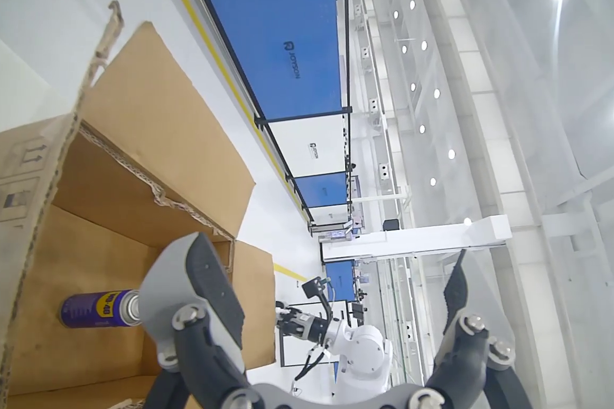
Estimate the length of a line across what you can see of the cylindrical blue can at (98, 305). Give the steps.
Physical size: about 4.2 cm
Opposite edges: (97, 292), (100, 327)
Apparent size = sqrt((100 - 97)^2 + (327 - 292)^2) = 35 px
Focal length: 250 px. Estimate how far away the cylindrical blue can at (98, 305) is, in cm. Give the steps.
Depth = focal length * physical size / apparent size = 250 * 4.2 / 35 = 30.0 cm
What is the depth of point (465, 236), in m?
6.468
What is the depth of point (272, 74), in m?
2.439
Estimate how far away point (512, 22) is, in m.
5.063
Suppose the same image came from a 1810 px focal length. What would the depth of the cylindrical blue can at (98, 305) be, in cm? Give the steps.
Depth = focal length * physical size / apparent size = 1810 * 4.2 / 35 = 217.2 cm
